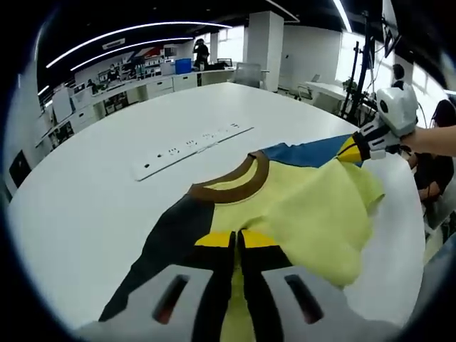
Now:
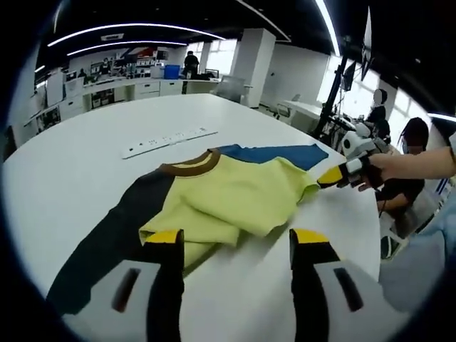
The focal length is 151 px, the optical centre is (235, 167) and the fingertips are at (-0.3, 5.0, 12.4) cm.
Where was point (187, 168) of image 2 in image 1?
[229, 189]
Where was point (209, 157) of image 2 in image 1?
[254, 167]
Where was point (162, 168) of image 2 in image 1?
[193, 192]
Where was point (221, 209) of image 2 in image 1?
[287, 246]
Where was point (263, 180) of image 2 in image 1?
[328, 193]
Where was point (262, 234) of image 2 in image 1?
[347, 283]
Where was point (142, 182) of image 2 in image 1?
[172, 218]
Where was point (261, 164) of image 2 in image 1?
[320, 168]
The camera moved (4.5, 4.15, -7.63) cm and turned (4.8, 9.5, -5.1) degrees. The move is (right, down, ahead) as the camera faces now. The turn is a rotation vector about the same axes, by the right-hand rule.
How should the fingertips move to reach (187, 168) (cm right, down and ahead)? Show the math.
Match in image 1: (229, 189)
Lens distortion: small
Corrected for the turn = (229, 189) rotated by (-4.8, -9.5, 5.1) degrees = (201, 201)
Parallax in y = 201 - 168 = 33 px
Pixels from centre = 201 - 167 = 34 px
Depth = (focal length * move down - pixels from centre * move ahead) / parallax = (151 * 4.15 - 34 * (-7.63)) / 33 = (626.65 - (-259.42)) / 33 = 886.07 / 33 = 26.9 cm
Right of the camera ≈ -8.9 cm
Down from the camera ≈ 0.2 cm
Offset = (right, down, depth) - fingertips = (-8.9, 0.2, 26.9) - (-0.3, 5.0, 12.4) = (-8.6, -4.8, 14.5) cm
If I closed now, would that point be between the fingertips? no
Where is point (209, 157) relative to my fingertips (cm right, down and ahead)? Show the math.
Match in image 1: (254, 167)
Lens distortion: small
Corrected for the turn = (254, 167) rotated by (-4.8, -9.5, 5.1) degrees = (228, 180)
Parallax in y = 180 - 157 = 23 px
Pixels from centre = 180 - 167 = 13 px
Depth = (focal length * move down - pixels from centre * move ahead) / parallax = (151 * 4.15 - 13 * (-7.63)) / 23 = (626.65 - (-99.19)) / 23 = 725.84 / 23 = 31.6 cm
Right of the camera ≈ -5.6 cm
Down from the camera ≈ -2.0 cm
Offset = (right, down, depth) - fingertips = (-5.6, -2.0, 31.6) - (-0.3, 5.0, 12.4) = (-5.3, -7.0, 19.2) cm
If I closed now, would that point be between the fingertips? no
